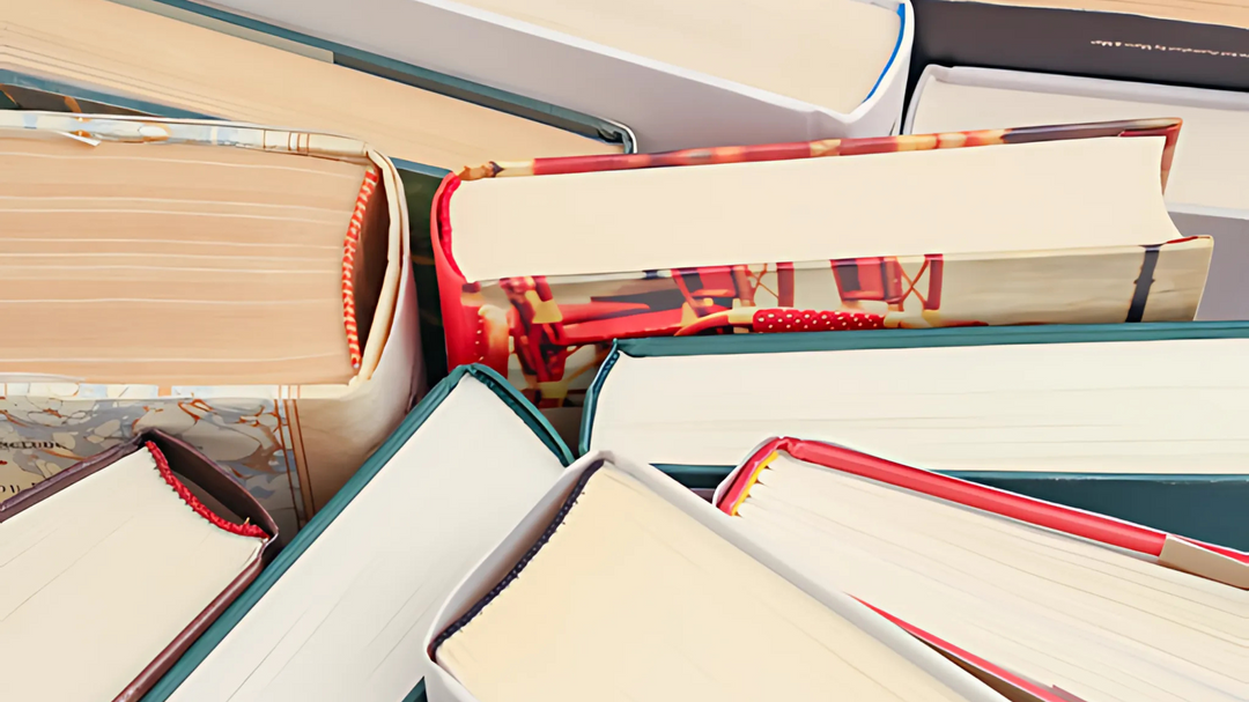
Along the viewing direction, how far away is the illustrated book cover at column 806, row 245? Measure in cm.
21.8 cm
